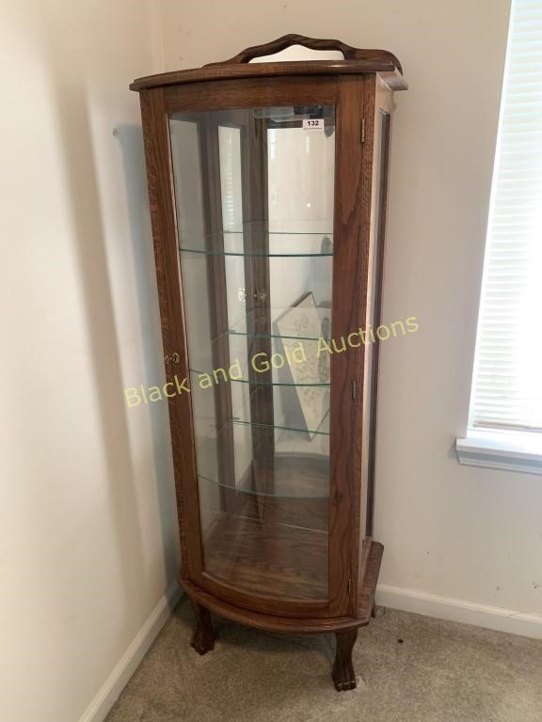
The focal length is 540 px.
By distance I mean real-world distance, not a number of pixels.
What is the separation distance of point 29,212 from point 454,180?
3.45ft

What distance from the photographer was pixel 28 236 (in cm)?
113

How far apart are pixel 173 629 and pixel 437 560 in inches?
36.1

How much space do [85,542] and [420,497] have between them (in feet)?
3.35

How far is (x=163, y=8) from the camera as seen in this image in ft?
5.05

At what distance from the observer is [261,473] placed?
164 cm

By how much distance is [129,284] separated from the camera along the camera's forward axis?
150 centimetres

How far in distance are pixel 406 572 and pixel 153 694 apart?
886 mm

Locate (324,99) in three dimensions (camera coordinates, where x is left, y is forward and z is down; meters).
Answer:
(-0.11, 1.11, -0.54)

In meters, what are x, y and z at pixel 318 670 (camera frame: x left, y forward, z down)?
(-0.15, 1.64, 0.95)

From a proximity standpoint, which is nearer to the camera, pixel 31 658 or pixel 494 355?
pixel 31 658

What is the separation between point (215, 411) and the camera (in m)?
1.58

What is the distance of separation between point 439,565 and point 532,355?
2.49 feet

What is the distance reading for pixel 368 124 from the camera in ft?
3.64

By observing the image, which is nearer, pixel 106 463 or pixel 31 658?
pixel 31 658

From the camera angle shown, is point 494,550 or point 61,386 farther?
point 494,550

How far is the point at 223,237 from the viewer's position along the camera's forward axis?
141cm

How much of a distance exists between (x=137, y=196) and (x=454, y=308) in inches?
37.4

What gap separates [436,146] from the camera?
1.42 meters

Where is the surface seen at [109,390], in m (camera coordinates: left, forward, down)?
(0.43, 1.45, 0.08)

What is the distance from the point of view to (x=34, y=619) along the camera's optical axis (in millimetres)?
1225
